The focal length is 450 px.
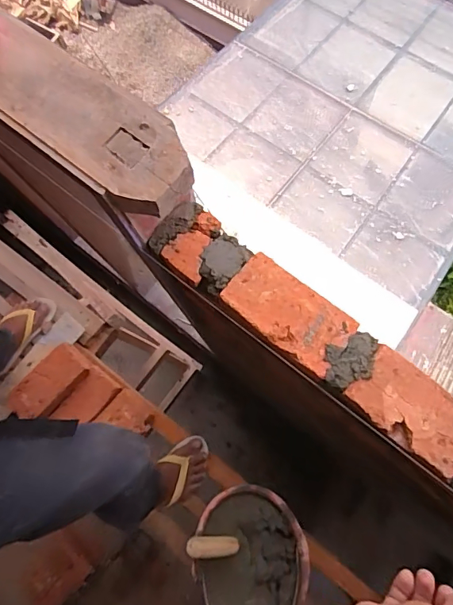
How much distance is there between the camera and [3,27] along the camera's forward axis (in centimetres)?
59.7

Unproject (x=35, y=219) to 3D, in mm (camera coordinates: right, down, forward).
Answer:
(-1063, -505, 2508)

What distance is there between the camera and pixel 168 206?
56.1 cm

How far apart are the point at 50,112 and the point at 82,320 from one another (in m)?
0.868

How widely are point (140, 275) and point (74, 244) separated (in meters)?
0.589

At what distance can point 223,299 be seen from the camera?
2.288 ft

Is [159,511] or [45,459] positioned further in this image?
[159,511]

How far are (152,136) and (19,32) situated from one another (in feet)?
0.912

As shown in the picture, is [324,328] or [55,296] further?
[55,296]

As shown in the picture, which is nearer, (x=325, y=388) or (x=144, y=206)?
(x=144, y=206)

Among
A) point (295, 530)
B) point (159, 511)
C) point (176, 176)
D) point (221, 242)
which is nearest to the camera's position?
point (176, 176)

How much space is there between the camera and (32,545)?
92.25 inches

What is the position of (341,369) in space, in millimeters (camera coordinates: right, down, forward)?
(166, 83, 663)

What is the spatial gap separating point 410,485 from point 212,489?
1480 mm

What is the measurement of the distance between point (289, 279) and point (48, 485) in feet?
1.400

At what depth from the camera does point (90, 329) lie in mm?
1356

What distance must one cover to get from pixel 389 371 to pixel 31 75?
649 millimetres

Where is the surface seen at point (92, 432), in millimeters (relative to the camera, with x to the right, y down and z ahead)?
(-205, 185, 749)

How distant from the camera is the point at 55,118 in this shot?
1.843 ft

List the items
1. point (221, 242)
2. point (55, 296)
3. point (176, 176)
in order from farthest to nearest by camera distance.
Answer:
point (55, 296)
point (221, 242)
point (176, 176)

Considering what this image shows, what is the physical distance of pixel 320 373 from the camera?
0.664 meters

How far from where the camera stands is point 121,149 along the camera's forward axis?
546 millimetres

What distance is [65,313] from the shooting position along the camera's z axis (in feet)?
4.459
